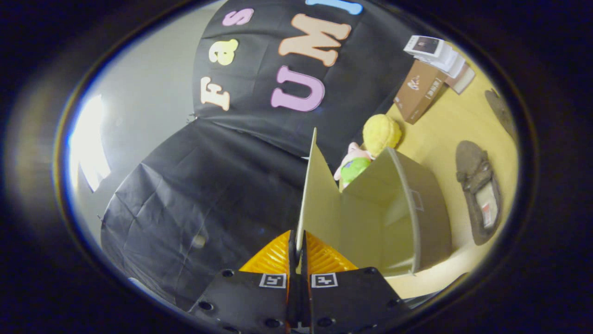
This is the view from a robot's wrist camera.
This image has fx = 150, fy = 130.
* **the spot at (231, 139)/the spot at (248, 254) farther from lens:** The spot at (231, 139).
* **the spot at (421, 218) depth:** 14.5 centimetres.
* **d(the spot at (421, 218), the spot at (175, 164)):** 117.4 centimetres.
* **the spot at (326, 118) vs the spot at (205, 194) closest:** The spot at (205, 194).
